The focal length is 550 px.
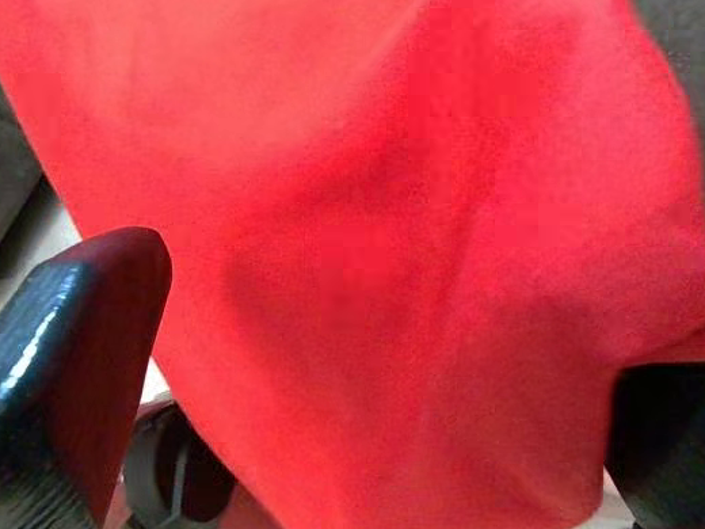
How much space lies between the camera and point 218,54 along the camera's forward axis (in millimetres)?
115

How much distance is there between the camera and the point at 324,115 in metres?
0.09

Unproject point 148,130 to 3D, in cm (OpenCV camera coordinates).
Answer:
(-4.7, -3.1, 12.4)

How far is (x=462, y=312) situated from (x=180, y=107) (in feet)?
0.25

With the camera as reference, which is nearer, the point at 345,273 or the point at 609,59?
the point at 609,59

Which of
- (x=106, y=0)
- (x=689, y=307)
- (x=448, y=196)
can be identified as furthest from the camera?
(x=106, y=0)

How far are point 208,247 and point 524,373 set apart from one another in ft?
0.22

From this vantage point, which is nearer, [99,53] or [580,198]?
[580,198]

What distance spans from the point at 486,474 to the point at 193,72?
0.10m

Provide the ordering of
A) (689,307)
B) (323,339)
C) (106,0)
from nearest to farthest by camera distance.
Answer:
1. (689,307)
2. (323,339)
3. (106,0)

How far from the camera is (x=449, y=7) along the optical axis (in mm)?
78

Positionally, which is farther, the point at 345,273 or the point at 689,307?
the point at 345,273

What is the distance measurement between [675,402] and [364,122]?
0.06 metres

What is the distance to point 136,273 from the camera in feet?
0.25

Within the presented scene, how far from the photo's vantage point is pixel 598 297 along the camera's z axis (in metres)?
0.07

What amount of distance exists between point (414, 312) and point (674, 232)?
4.0 cm

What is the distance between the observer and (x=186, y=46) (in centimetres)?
12.1

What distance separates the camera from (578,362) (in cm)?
7.0

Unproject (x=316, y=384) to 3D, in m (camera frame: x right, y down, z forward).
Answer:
(-0.008, 0.024, 0.112)

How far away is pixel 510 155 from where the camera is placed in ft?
0.25

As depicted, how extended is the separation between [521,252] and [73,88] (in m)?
0.13

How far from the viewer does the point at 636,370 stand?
7.0cm

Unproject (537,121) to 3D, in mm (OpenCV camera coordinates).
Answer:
(24, -19, 73)
